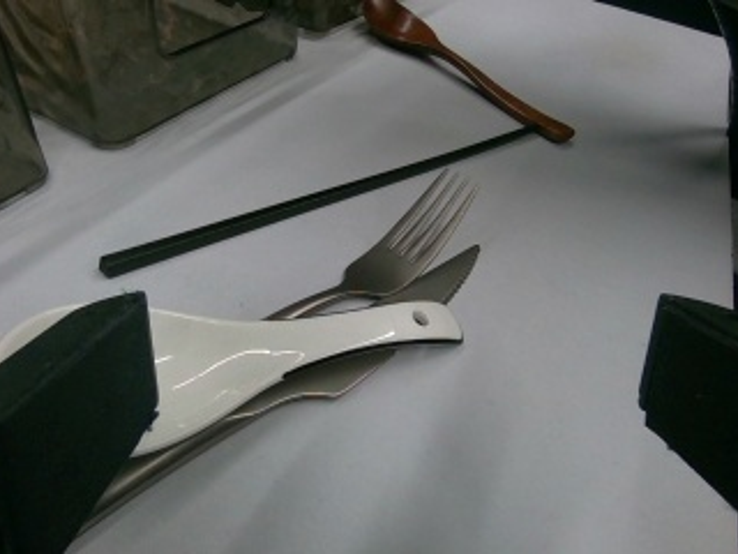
what is distance of the point at (254,86) to the camera
27.7 cm
What is the depth value of the point at (121,453)?
7.3 cm
Please compute the straight-line distance between the brown wooden spoon at (464,72) and the point at (642,123).
11.8 cm
Determine whether the knife at (434,280) is positioned at a distance of less than 30 cm from the camera.
Yes
